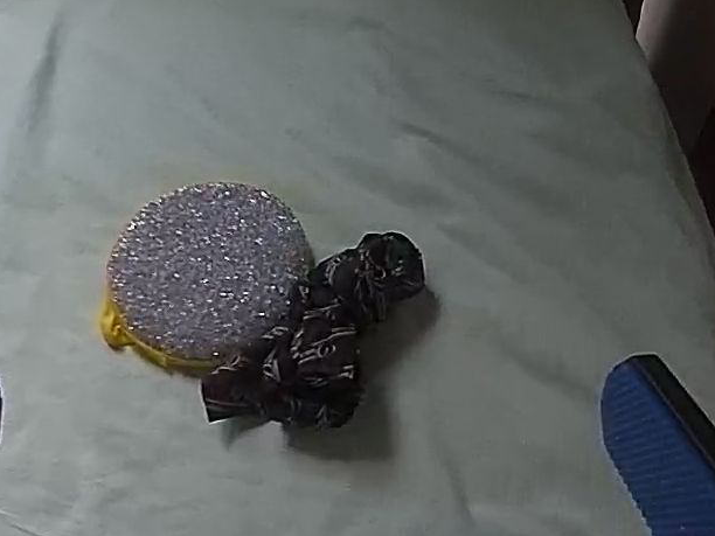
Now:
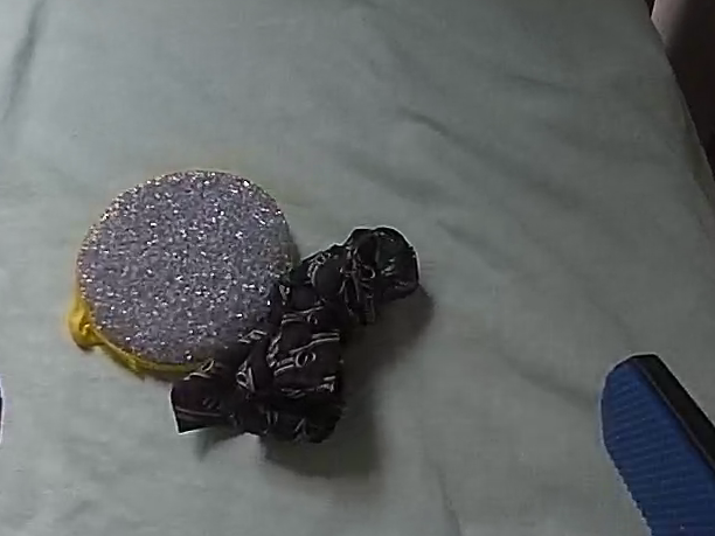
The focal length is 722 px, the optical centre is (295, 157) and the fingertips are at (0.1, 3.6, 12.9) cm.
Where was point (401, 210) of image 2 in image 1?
[406, 217]
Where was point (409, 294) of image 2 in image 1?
[416, 294]
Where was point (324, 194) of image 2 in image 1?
[334, 202]
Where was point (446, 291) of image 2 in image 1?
[451, 290]
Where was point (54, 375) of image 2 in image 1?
[87, 373]
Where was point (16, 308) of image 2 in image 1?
[48, 312]
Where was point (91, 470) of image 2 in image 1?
[124, 460]
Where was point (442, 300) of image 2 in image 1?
[447, 299]
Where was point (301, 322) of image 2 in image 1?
[320, 318]
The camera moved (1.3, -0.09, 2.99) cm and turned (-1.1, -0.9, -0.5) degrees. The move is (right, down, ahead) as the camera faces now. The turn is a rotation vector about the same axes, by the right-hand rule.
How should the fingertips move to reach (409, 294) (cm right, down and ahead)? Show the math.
Same point in image 1: (416, 294)
Lens distortion: small
Corrected for the turn = (416, 294) rotated by (1.1, 0.9, 0.5) degrees = (426, 281)
Disparity in x = 426 - 409 = 17 px
Pixels from centre = 426 - 295 = 131 px
Depth = (focal length · move right - pixels from centre · move ahead) / disparity = (722 · 1.3 - 131 · 2.99) / 17 = (938.6 - 391.69) / 17 = 546.91 / 17 = 32.2 cm
Right of the camera ≈ 5.2 cm
Down from the camera ≈ 6.3 cm
Offset = (right, down, depth) - fingertips = (5.2, 6.3, 32.2) - (0.1, 3.6, 12.9) = (5.1, 2.7, 19.3) cm
If I closed now, would that point be between the fingertips? no
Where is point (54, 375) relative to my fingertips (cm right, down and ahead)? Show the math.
Same point in image 1: (87, 373)
Lens distortion: too large to triangulate
Depth by eye ≈ 32.2 cm
Right of the camera ≈ -11.6 cm
Down from the camera ≈ 10.5 cm
Offset = (right, down, depth) - fingertips = (-11.6, 10.5, 32.2) - (0.1, 3.6, 12.9) = (-11.7, 6.9, 19.3) cm
If I closed now, would that point be between the fingertips? no
